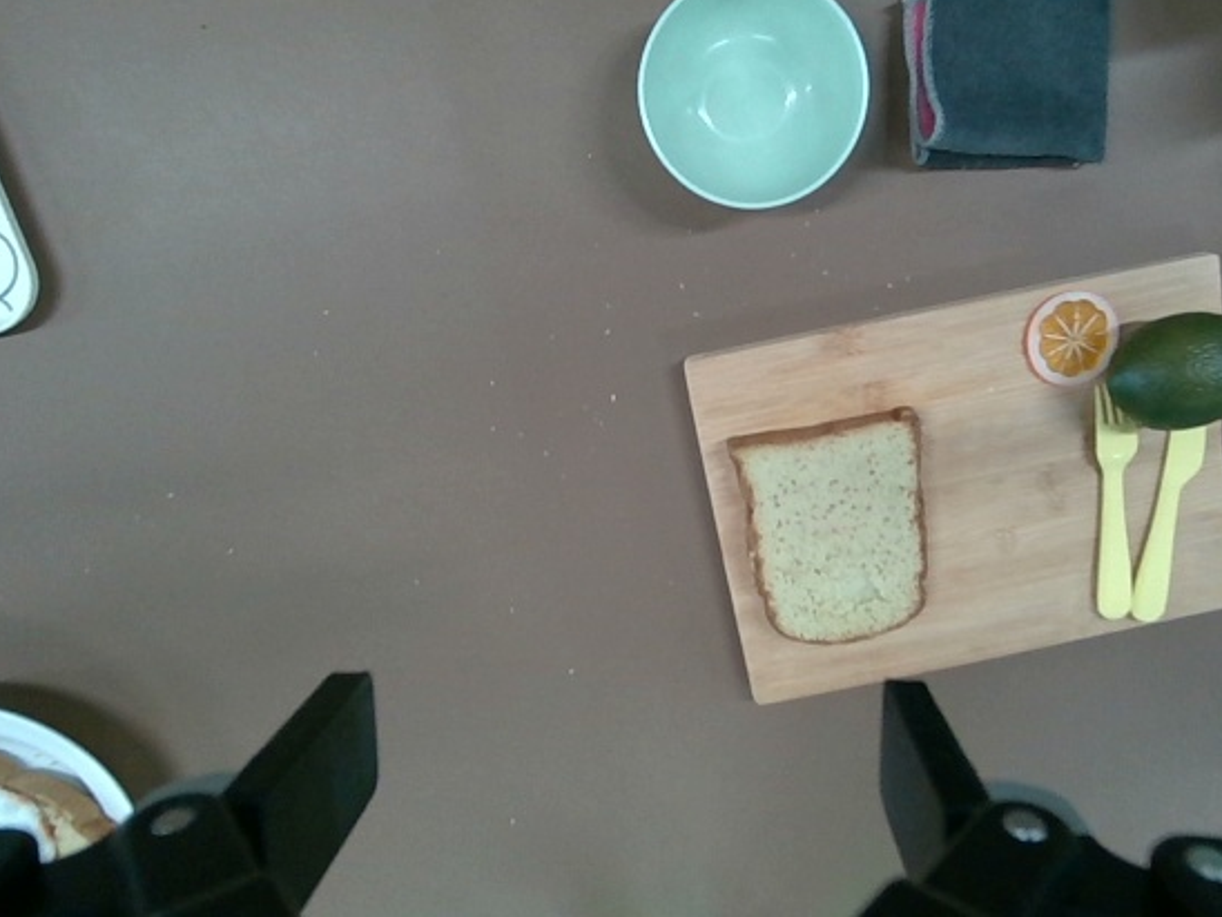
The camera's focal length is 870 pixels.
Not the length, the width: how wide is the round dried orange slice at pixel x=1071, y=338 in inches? 2.1
